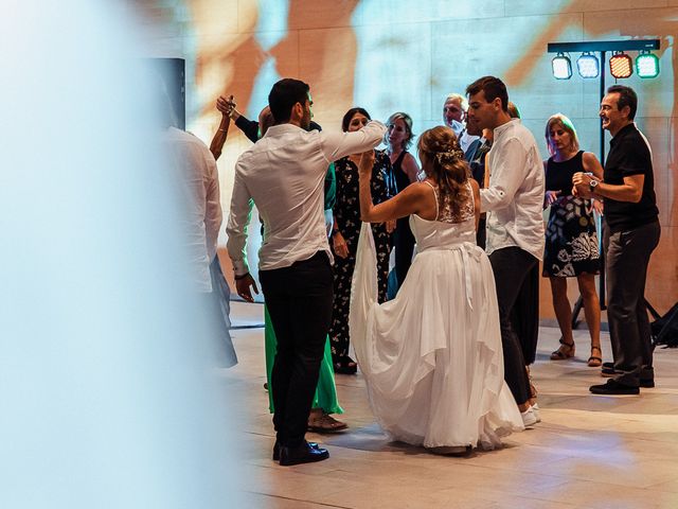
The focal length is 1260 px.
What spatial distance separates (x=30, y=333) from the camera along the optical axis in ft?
16.6

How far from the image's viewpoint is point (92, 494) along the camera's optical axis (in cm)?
475

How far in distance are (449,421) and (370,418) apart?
103 cm

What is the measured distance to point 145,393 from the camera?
5922 mm

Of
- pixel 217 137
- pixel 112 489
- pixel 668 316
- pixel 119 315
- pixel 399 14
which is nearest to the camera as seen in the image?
pixel 112 489

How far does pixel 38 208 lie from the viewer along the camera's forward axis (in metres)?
5.02

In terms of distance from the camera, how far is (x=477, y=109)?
6.61 m

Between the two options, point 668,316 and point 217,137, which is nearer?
point 217,137

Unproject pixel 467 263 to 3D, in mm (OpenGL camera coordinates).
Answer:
(622, -44, -6098)

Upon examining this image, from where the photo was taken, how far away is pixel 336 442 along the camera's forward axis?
249 inches

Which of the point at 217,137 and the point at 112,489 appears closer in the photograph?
the point at 112,489

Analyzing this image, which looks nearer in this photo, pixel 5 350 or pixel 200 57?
pixel 5 350

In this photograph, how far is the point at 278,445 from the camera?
19.4 ft

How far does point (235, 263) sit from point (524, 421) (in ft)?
6.11

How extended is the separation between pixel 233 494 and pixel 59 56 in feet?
6.39

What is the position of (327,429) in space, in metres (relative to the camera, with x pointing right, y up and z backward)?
(-0.06, -0.91, -6.54)

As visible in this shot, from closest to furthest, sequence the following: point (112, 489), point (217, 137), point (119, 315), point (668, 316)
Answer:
point (112, 489) < point (119, 315) < point (217, 137) < point (668, 316)

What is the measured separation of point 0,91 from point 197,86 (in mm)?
8205

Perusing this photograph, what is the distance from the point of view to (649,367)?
7.84m

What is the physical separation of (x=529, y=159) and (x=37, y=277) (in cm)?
275

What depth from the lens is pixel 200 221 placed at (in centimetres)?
591

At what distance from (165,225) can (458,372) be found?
1540 mm

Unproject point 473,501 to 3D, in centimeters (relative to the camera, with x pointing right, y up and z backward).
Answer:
(55, -100, -514)
